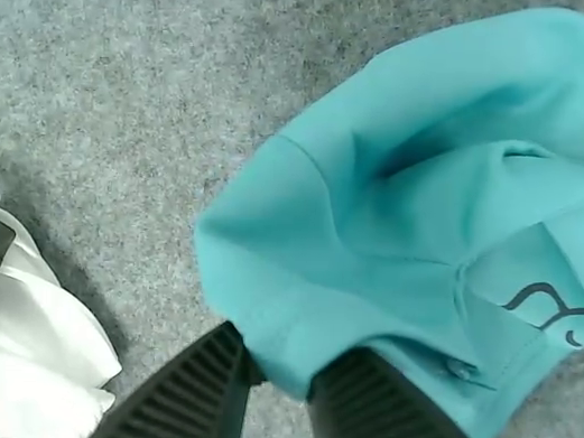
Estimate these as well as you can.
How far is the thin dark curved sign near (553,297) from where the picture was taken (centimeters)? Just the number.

17.3

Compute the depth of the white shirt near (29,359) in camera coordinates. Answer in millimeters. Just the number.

207

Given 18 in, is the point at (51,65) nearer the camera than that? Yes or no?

Yes.

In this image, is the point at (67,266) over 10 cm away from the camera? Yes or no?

Yes.

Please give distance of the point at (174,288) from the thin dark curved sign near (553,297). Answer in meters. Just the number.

0.153

